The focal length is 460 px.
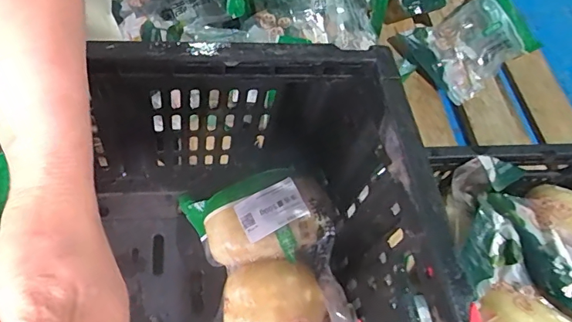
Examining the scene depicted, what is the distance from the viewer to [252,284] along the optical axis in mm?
417

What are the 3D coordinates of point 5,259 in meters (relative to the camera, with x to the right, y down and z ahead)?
(-0.129, 0.045, 0.204)

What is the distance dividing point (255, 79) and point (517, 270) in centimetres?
40.5

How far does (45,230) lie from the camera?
0.211 m

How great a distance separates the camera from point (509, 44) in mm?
1022

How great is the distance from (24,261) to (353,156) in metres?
0.275

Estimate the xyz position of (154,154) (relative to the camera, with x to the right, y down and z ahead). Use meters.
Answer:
(-0.123, -0.007, 0.418)

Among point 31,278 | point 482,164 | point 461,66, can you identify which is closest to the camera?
point 31,278

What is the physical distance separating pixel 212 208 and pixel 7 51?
255 mm

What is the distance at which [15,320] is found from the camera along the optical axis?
0.196 m

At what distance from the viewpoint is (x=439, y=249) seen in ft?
0.897

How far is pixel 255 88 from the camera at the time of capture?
356 millimetres

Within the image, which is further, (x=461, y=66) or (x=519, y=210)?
(x=461, y=66)

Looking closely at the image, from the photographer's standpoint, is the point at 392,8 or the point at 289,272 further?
the point at 392,8

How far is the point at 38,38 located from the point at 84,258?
12.4 cm

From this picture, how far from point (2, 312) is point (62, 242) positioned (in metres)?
0.037

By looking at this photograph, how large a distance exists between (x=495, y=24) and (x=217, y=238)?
86.8cm

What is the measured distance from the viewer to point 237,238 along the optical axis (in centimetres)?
42.7

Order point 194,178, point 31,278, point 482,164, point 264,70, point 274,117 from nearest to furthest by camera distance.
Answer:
point 31,278, point 264,70, point 274,117, point 194,178, point 482,164

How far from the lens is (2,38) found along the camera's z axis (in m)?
0.239

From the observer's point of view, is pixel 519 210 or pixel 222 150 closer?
pixel 222 150

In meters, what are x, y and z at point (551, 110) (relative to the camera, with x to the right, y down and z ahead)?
(0.530, -0.105, 0.998)

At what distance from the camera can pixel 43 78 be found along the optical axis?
0.777 ft
